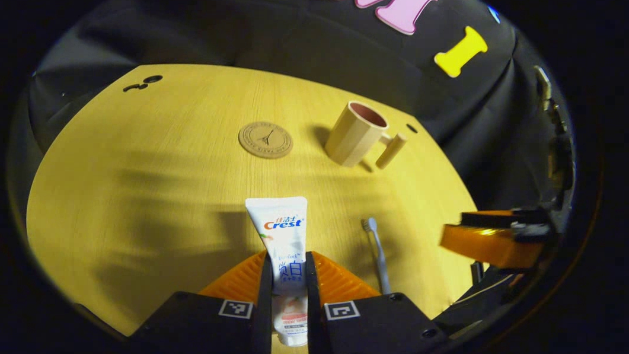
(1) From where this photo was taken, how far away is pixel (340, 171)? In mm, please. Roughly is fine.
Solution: roughly 340 millimetres
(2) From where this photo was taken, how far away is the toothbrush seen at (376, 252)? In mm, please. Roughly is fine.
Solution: roughly 253 millimetres
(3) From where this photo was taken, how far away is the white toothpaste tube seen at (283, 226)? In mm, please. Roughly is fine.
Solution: roughly 111 millimetres
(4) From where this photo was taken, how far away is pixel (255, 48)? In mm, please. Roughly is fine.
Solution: roughly 388 millimetres
